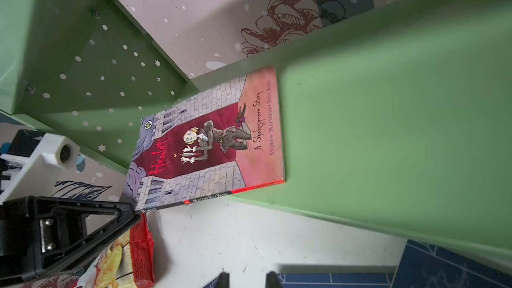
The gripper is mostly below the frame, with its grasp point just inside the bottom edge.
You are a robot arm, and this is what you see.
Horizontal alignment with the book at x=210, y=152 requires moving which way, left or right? left
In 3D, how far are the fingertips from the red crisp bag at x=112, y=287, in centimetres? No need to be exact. 35 centimetres
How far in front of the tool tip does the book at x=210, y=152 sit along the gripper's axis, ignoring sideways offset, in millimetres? 126 millimetres
